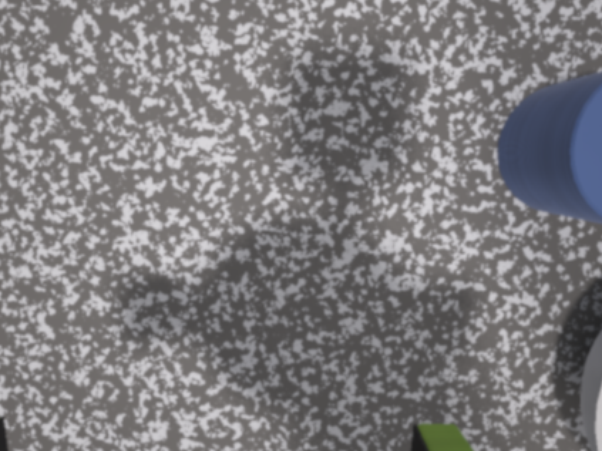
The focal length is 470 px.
Next: depth of pixel (217, 391) minus depth of pixel (561, 199). 0.036 meters.
Pixel (379, 305) is how far from the camera? 0.173 meters.
Could you estimate how far pixel (141, 263) is from the camera? 0.168 meters.
Please tell me the depth of pixel (463, 258) as seen from the camera. 0.172 meters.
If I'm looking through this camera, how far away is pixel (93, 255)? 0.166 meters.
Is distance camera to pixel (581, 349) smaller than 0.1 meters? Yes or no? No.
